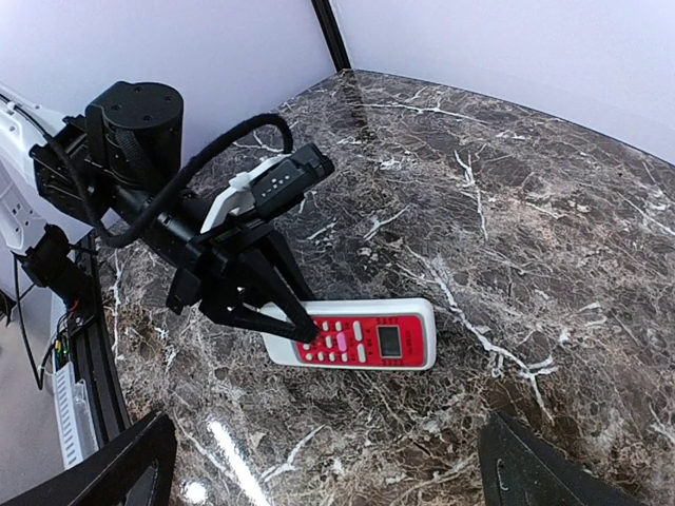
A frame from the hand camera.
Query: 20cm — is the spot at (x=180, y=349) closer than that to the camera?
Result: No
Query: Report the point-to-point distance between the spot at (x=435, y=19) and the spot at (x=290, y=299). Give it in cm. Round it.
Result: That's roughly 59cm.
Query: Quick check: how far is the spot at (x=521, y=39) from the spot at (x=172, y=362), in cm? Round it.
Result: Close to 67cm.
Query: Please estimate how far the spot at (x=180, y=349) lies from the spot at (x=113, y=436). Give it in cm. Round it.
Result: It comes to 14cm.
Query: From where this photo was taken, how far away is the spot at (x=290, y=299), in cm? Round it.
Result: Its depth is about 25cm.
